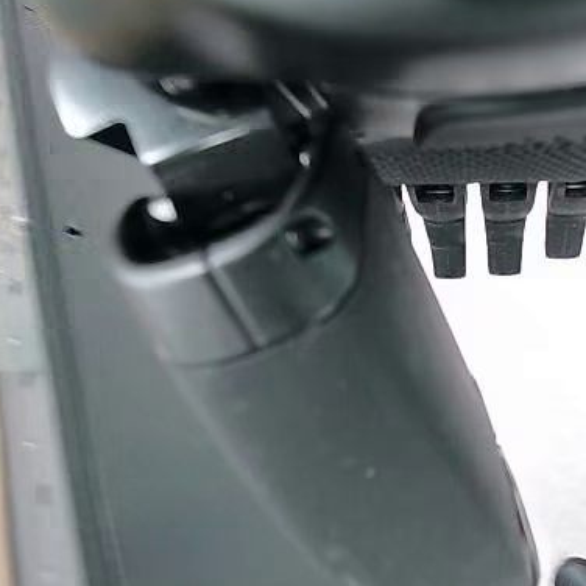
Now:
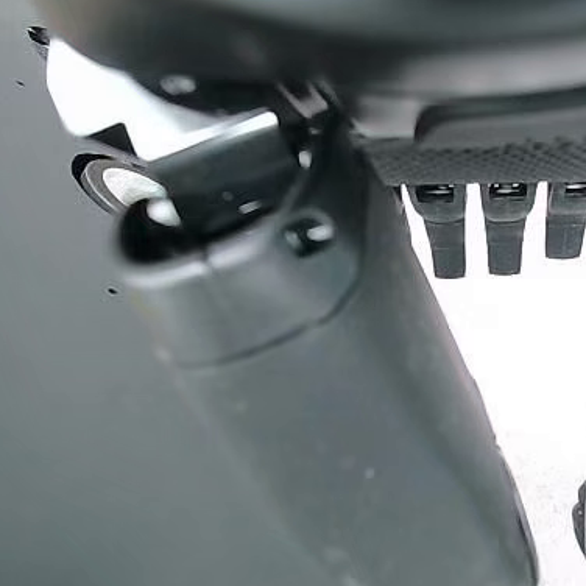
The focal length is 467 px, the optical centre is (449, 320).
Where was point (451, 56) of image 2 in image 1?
on the gripper
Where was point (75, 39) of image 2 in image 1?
on the gripper
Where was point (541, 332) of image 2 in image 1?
out of view
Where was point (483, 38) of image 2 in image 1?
on the gripper
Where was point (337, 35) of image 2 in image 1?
on the gripper
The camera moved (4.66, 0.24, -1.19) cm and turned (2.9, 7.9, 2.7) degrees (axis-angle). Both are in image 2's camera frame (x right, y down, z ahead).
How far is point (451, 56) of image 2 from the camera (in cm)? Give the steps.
In image 1: it moves with the camera, so can't triangulate
Depth ≈ 4.9 cm
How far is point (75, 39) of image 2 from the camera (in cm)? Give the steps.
In image 1: it moves with the camera, so can't triangulate
Depth ≈ 4.9 cm
